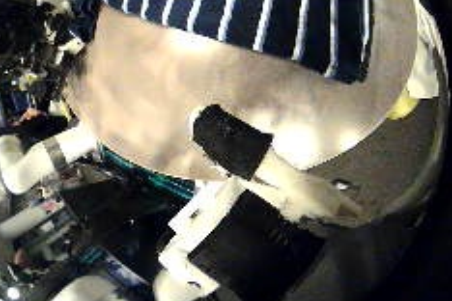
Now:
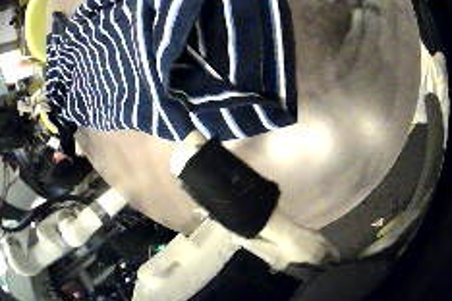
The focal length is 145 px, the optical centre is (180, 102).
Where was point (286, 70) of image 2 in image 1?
moved
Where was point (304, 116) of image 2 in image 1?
moved
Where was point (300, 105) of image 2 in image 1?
moved
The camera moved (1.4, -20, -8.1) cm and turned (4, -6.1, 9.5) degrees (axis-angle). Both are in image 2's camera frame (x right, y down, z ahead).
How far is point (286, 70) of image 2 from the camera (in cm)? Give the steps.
In image 1: it moved, so can't triangulate
Estimated depth ≈ 9.2 cm
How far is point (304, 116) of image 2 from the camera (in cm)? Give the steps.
In image 1: it moved, so can't triangulate
Estimated depth ≈ 9.7 cm
